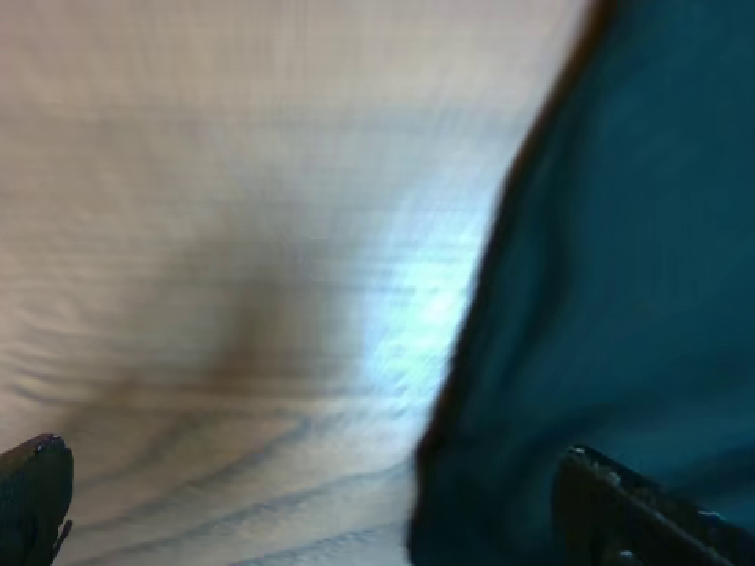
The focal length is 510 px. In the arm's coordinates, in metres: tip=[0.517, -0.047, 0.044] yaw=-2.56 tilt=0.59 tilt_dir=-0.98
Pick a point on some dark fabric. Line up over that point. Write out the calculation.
Dark fabric: pixel (637, 352)
Spot straight below the gripper: (314, 426)
Error right in the picture ~ 0.092 m
Error up in the picture ~ 0.022 m
Picture right, in the arm's axes = (cos(yaw), sin(yaw)) = (cos(-2.56), sin(-2.56)) = (-0.836, -0.549)
Picture up, in the arm's axes = (-sin(yaw), cos(yaw)) = (0.549, -0.836)
Move = error right * picture right + error up * picture up = 0.092 * (-0.836, -0.549) + 0.022 * (0.549, -0.836) = (-0.065, -0.069) m
Goal = tip + move = (0.517, -0.047) + (-0.065, -0.069) = (0.452, -0.116) m
Length of the move = sqrt((-0.065)**2 + (-0.069)**2) = 0.095 m
Lined up before the move (within 0.02 m)? 0.095 >= 0.02, so no
